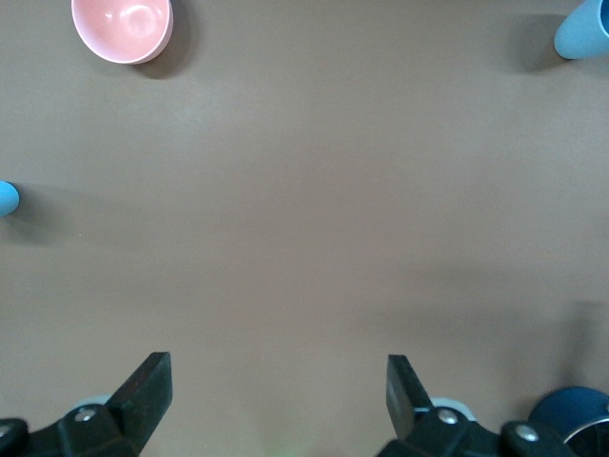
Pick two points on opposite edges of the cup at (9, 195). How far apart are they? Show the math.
Actual size ≈ 4.8 cm
Endpoints: (9, 184), (9, 213)
Apparent size = 213 − 184 = 29 px
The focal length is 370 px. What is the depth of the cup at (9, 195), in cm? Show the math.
Depth = focal length × actual size ÷ apparent size = 370 × 4.8 ÷ 29 = 61.2 cm
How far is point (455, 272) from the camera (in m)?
0.587
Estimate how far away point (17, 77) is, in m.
0.572
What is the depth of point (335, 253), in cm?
59.3
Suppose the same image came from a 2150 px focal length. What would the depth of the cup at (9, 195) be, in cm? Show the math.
Depth = focal length × actual size ÷ apparent size = 2150 × 4.8 ÷ 29 = 355.9 cm
